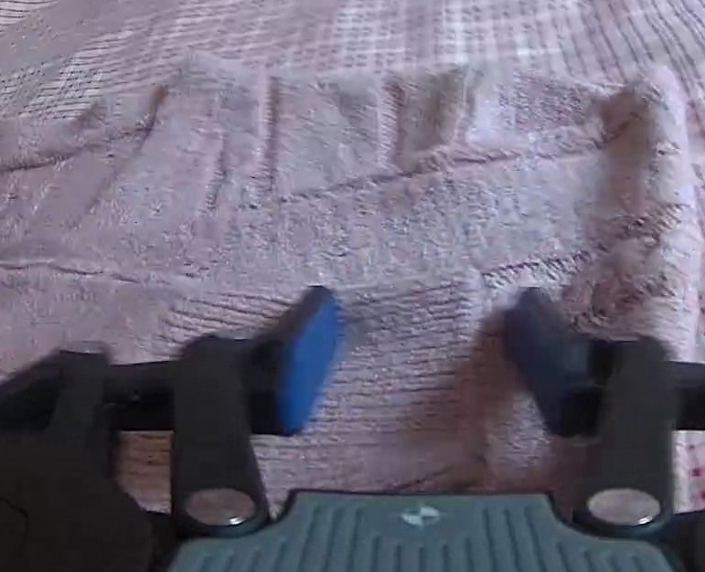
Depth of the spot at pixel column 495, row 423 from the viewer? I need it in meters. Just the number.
0.146
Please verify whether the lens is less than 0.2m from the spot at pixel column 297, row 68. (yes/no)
No
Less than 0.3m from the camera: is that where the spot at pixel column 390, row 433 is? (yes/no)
Yes
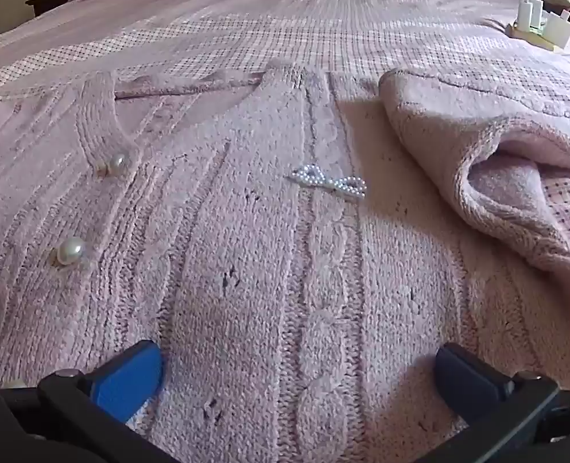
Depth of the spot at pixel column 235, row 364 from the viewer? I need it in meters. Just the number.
0.128
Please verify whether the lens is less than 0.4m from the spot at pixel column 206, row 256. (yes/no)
Yes
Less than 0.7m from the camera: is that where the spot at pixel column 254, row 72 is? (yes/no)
Yes
